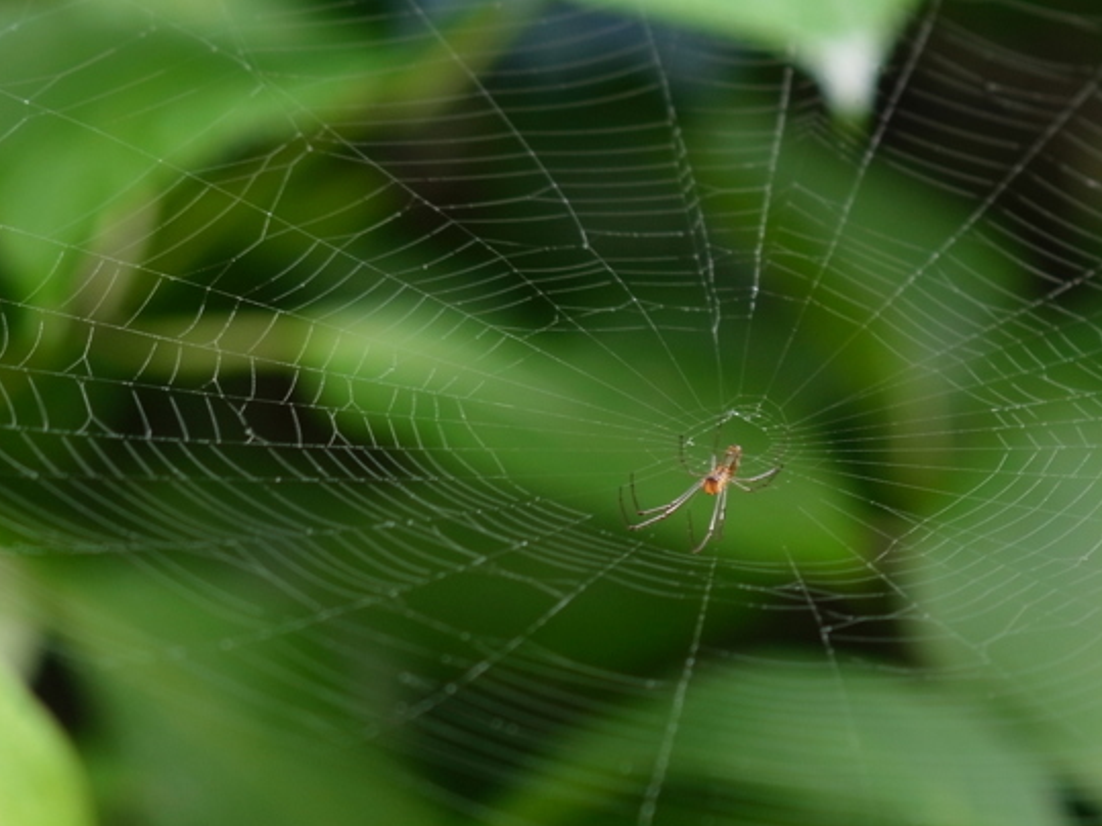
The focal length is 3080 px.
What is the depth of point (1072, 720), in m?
0.549
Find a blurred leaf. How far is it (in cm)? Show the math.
Position in the image: (573, 422)
Edges: (207, 322), (855, 510)
Size in pixels = sqrt((855 - 207)**2 + (510 - 322)**2) = 675 px
Actual size ~ 12.2 cm
Distance = focal length * actual size / size in pixels = 3080 * 12.2 / 675 = 55.7 cm
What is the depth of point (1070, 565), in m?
0.585
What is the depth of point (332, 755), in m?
0.555
